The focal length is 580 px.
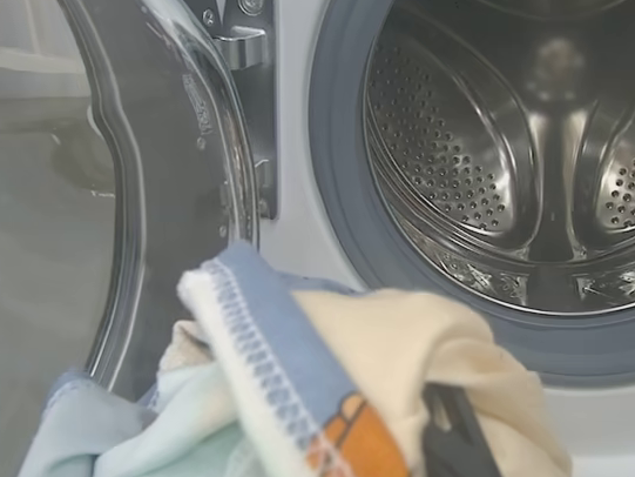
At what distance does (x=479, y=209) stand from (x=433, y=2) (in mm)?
240

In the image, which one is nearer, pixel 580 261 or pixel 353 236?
pixel 353 236

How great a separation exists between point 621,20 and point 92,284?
21.17 inches

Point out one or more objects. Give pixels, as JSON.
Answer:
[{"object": "clothes", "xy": [369, 360]}]

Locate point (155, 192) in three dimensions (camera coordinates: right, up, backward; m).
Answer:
(-0.066, 0.019, -0.254)

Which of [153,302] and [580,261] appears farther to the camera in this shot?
[580,261]

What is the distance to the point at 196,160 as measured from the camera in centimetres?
22.4

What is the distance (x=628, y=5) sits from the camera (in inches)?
21.13

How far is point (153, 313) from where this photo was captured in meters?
0.273

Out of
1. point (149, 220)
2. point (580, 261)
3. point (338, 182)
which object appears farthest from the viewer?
point (580, 261)

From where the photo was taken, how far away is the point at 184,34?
0.187 m

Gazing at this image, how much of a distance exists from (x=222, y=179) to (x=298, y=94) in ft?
0.495

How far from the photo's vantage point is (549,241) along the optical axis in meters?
0.666

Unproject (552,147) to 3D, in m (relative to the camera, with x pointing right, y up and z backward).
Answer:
(0.261, 0.101, -0.621)

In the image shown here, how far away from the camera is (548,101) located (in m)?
0.600

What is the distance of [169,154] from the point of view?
236 mm

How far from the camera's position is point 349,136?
356 mm

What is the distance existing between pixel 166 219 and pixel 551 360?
0.271m
